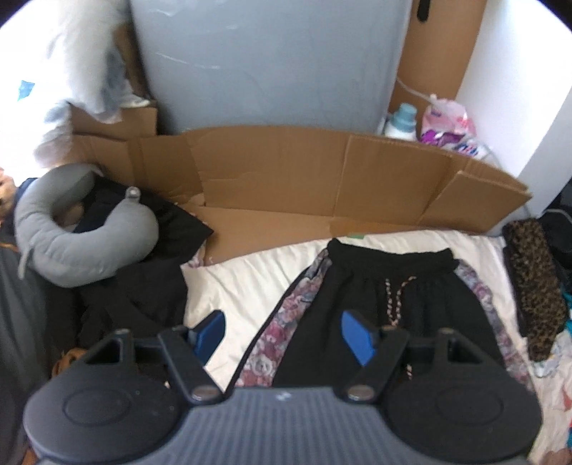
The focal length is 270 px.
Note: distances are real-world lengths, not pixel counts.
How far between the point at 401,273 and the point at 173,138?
509 millimetres

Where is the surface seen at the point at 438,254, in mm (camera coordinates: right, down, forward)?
(322, 12, 492)

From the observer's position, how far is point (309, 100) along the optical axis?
0.413m

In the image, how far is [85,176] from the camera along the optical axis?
1.312ft

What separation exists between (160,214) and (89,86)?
305mm

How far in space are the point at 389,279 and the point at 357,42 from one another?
0.425 m

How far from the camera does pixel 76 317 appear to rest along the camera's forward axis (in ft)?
1.082

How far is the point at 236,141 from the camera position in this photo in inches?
17.80

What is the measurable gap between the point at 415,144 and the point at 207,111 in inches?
15.42

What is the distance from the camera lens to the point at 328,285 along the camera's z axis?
0.465 m

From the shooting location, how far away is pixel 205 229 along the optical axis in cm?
51.9

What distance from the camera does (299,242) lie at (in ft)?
1.800

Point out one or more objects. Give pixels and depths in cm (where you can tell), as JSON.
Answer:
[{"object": "folded leopard-print cloth", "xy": [536, 286]}, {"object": "grey neck pillow", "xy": [82, 243], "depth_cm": 31.3}, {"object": "black shorts", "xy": [375, 304], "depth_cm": 44.7}, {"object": "blue cap", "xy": [402, 123], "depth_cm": 47.3}, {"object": "beaded drawstring", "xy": [398, 302], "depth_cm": 44.4}, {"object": "cream sheet", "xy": [243, 283], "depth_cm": 47.9}]

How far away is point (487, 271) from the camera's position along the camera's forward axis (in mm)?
507

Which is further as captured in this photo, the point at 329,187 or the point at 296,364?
the point at 329,187

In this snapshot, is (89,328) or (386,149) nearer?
(89,328)

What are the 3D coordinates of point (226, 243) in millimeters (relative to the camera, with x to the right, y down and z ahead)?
(-126, -12, 547)
